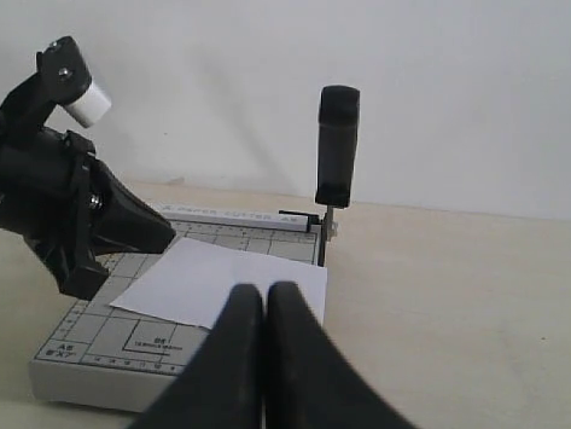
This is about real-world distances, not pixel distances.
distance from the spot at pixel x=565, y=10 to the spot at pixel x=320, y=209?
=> Around 32.4 cm, point to point.
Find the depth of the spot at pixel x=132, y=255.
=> Close to 51.2 cm.
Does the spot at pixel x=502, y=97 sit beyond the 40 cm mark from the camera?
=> yep
